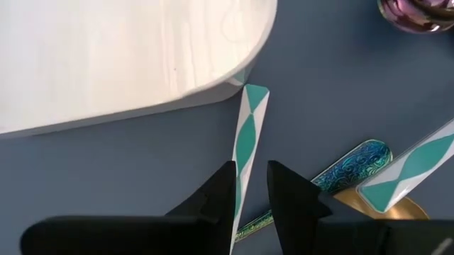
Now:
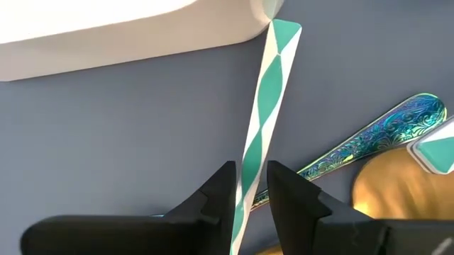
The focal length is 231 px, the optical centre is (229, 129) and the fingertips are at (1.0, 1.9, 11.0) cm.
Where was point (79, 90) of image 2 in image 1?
[90, 142]
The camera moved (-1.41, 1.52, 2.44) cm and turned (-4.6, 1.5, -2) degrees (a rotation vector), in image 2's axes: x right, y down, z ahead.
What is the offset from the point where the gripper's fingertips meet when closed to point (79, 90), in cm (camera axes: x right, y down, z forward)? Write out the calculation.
Same point in image 1: (90, 142)
Lens distortion: small
Corrected for the turn = (90, 142) rotated by (4.6, -1.5, 2) degrees = (82, 118)
Disparity in y = 118 - 90 = 28 px
Pixels from centre = 118 - 129 = -11 px
Depth = (focal length * move down - pixels from centre * move ahead) / disparity = (231 * 1.52 - (-11) * 2.44) / 28 = (351.12 - (-26.84)) / 28 = 377.96 / 28 = 13.5 cm
Right of the camera = (x - centre x) * depth / focal length = (79 - 229) * 13.5 / 231 = -8.8 cm
Down from the camera = (y - centre y) * depth / focal length = (90 - 129) * 13.5 / 231 = -2.3 cm
From the fingertips = (right, down, depth) - fingertips = (-8.8, -2.3, 13.5) - (1.0, 1.9, 11.0) = (-9.8, -4.2, 2.5) cm
Would closing now pinch that exact spot? no
